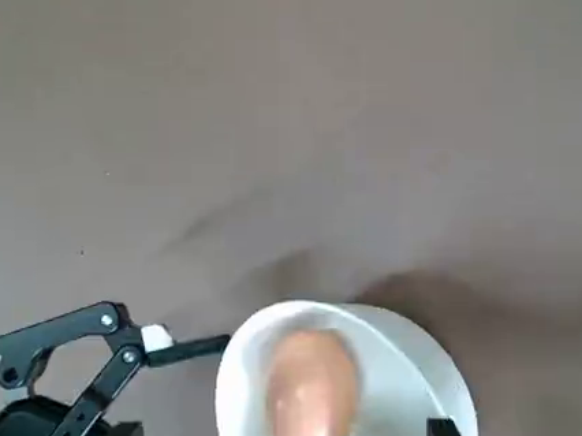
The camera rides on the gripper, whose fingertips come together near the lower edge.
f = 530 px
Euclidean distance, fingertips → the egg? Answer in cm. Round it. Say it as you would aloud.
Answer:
Five centimetres
